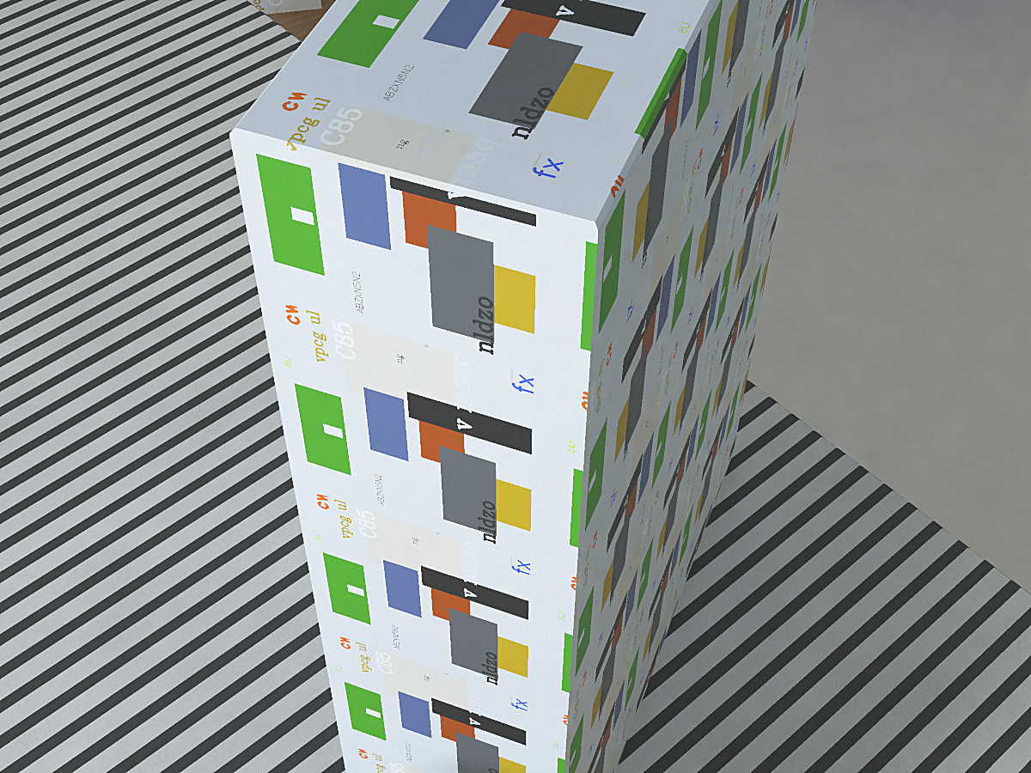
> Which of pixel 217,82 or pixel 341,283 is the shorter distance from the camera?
That's pixel 341,283.
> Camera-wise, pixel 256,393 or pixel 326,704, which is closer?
pixel 326,704
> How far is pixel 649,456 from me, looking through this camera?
Maybe 32.9cm.
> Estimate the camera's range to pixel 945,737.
Approximately 46.4cm.
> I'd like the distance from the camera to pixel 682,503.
It's 42.3cm away.
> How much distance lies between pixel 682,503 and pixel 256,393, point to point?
Close to 20.1cm.
